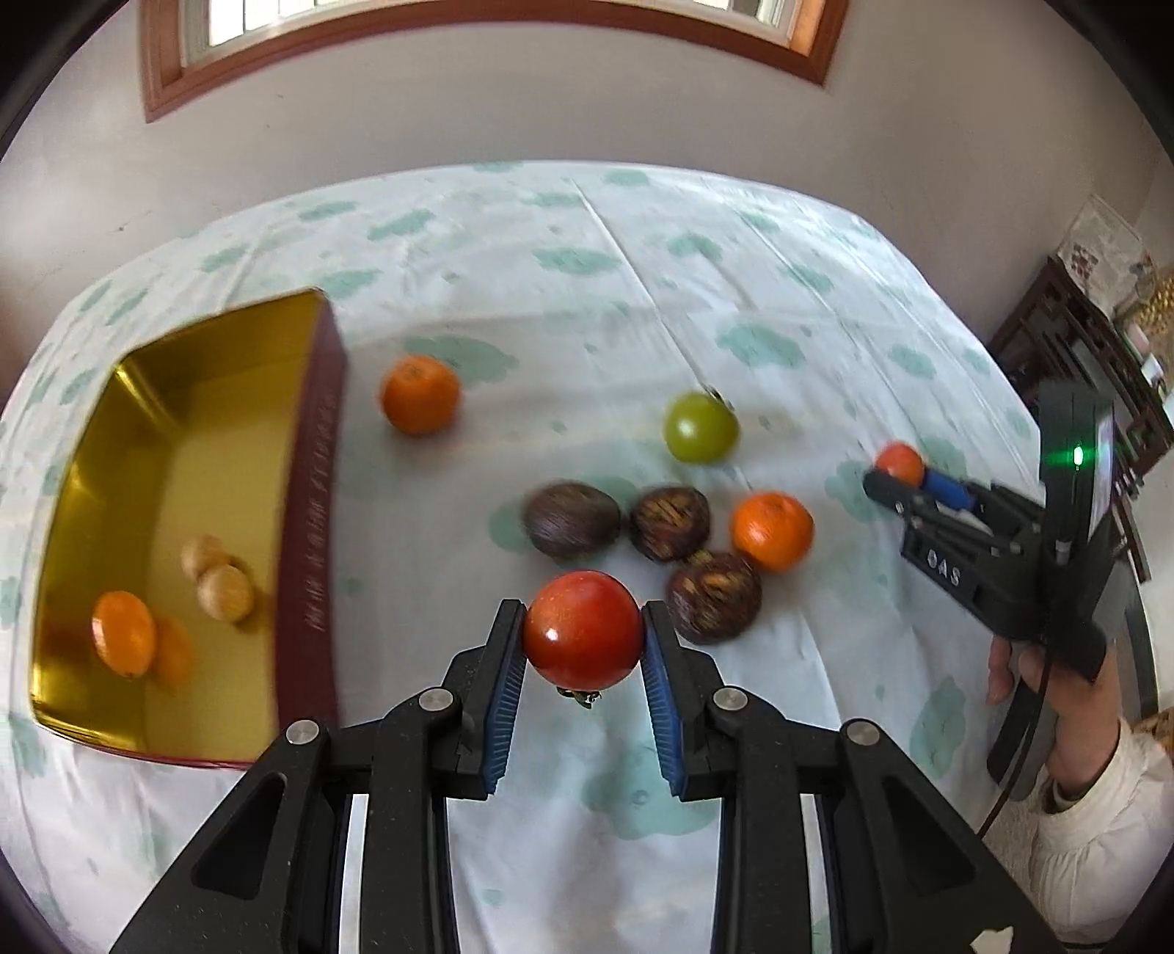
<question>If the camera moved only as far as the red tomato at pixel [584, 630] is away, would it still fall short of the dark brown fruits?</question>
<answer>yes</answer>
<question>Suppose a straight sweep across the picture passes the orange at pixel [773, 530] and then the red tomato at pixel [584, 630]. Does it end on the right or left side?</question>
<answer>left</answer>
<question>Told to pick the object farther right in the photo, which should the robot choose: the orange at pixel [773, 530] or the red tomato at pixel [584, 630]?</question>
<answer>the orange</answer>
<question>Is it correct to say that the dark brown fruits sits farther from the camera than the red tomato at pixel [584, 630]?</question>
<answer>yes</answer>
